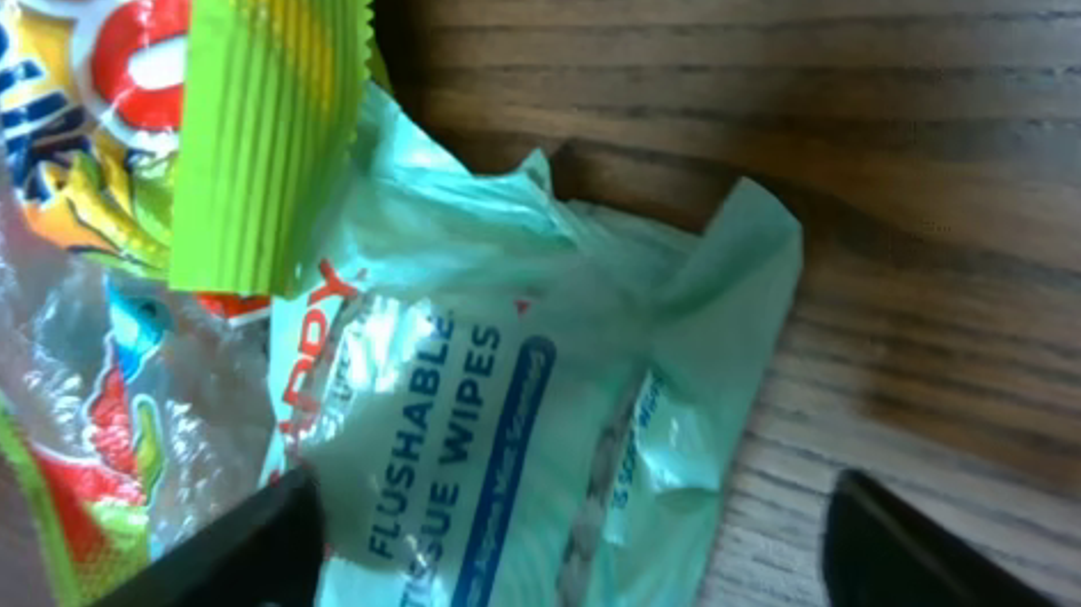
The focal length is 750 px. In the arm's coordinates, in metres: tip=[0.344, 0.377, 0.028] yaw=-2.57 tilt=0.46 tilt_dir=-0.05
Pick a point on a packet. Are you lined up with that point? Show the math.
Packet: pixel (523, 340)
Spot straight below the gripper: (571, 506)
Gap right in the image ≈ -0.008 m
Gap up in the image ≈ 0.021 m
Image right, in the arm's axes = (cos(yaw), sin(yaw)) = (cos(-2.57), sin(-2.57)) = (-0.841, -0.541)
Image up, in the arm's axes = (-sin(yaw), cos(yaw)) = (0.541, -0.841)
Move = gap right × image right + gap up × image up = -0.008 × (-0.841, -0.541) + 0.021 × (0.541, -0.841) = (0.018, -0.013) m
Goal = tip + move = (0.344, 0.377) + (0.018, -0.013) = (0.362, 0.364) m
Distance to move = √(0.018² + (-0.013)²) = 0.022 m
Lined up (within 0.02 m)? 0.022 ≥ 0.02, so no
